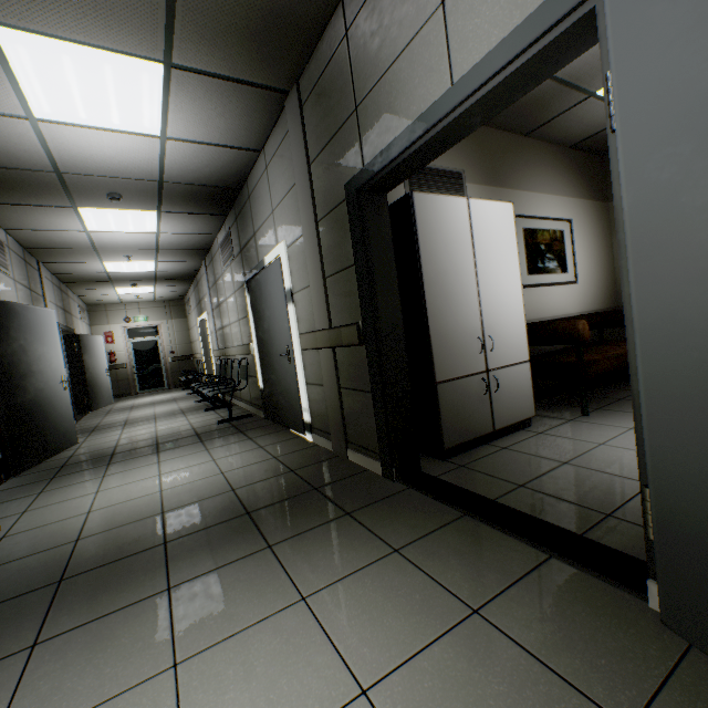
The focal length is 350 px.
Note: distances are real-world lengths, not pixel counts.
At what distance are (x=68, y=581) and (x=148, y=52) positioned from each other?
343cm

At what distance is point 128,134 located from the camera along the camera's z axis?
3.40m

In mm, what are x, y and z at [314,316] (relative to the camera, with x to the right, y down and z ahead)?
(-372, -351, 3352)

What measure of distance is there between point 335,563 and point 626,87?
2.13 meters

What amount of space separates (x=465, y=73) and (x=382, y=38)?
2.58 ft

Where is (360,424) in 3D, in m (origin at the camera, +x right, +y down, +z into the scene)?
(0.05, 0.58, 2.95)

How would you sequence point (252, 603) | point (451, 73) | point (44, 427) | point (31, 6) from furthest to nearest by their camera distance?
point (44, 427) → point (31, 6) → point (451, 73) → point (252, 603)

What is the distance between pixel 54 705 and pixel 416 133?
2.81 meters

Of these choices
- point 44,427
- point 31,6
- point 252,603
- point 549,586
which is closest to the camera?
point 549,586

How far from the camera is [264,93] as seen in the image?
310 centimetres

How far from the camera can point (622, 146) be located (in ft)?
3.49

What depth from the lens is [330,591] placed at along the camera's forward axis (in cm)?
155

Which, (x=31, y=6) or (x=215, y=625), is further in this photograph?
(x=31, y=6)

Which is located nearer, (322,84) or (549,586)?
(549,586)

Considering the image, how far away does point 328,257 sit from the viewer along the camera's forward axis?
3.02 m

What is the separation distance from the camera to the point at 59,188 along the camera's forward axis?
4.22m

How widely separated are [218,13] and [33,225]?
472 centimetres

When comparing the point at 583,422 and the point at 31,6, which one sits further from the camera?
the point at 583,422

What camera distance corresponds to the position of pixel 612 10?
104 centimetres

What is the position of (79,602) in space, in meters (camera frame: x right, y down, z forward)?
(-1.32, 1.19, 1.70)

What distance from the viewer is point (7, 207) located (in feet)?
14.8

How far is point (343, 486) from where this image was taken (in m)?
2.62

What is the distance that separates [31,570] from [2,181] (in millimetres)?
4198
